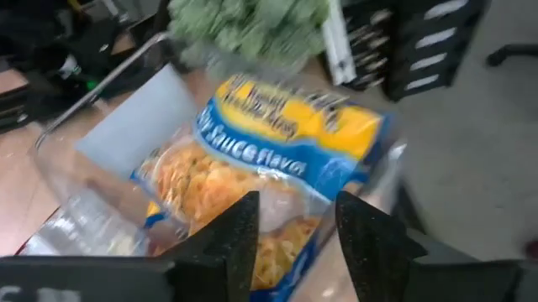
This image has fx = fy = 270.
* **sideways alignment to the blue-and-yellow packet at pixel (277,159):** 7 mm to the left
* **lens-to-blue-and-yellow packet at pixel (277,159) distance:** 136 mm
